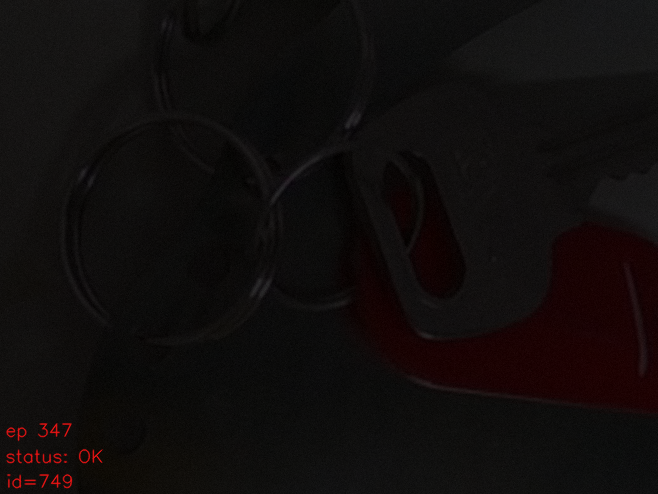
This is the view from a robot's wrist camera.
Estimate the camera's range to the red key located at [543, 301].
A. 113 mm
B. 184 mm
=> A. 113 mm
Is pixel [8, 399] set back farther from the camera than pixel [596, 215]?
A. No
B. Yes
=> A. No
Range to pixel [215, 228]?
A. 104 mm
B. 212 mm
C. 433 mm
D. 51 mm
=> A. 104 mm
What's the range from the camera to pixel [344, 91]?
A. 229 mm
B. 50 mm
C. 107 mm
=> C. 107 mm
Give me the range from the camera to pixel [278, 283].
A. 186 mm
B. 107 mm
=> B. 107 mm
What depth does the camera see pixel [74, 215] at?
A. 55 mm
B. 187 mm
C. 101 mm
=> C. 101 mm
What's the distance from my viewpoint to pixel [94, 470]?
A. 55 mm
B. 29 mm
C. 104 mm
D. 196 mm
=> C. 104 mm
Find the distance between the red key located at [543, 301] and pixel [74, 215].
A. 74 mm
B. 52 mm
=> B. 52 mm
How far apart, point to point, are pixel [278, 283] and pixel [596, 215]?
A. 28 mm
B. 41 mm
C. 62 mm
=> B. 41 mm
